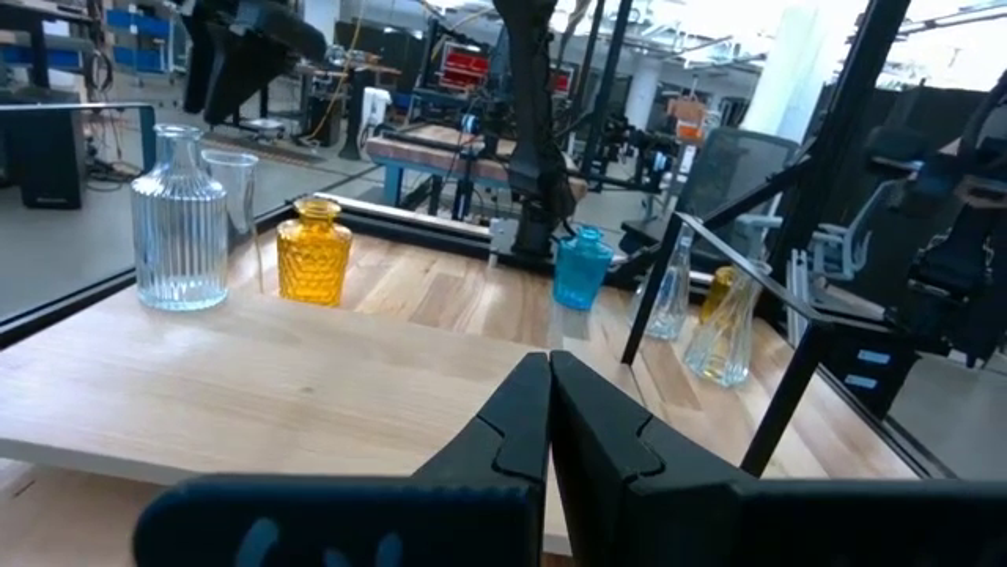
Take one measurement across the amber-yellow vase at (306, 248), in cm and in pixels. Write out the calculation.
Actual span ≈ 6.7 cm
Endpoints: (278, 244), (348, 255)
Span in pixels = √((348 − 278)² + (255 − 244)²) = 71 px
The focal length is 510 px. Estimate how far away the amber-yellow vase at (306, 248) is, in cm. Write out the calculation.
Depth = focal length × actual span ÷ span in pixels = 510 × 6.7 ÷ 71 = 48.1 cm
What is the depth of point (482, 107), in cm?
191.5
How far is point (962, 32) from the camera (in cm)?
344.3
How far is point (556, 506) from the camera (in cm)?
27.0
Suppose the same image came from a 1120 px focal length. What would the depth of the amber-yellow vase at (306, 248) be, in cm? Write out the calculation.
Depth = focal length × actual span ÷ span in pixels = 1120 × 6.7 ÷ 71 = 105.7 cm
